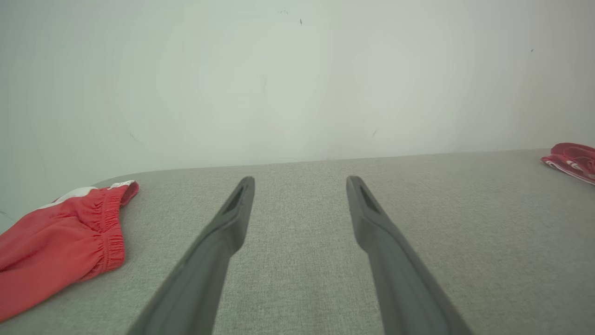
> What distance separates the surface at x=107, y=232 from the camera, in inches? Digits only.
9.1
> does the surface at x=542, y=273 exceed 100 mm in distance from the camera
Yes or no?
yes
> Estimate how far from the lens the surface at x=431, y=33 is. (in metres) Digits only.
0.476
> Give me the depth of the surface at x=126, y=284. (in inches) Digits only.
7.9
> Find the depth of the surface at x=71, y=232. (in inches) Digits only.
8.3
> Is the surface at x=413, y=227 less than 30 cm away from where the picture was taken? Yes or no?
yes
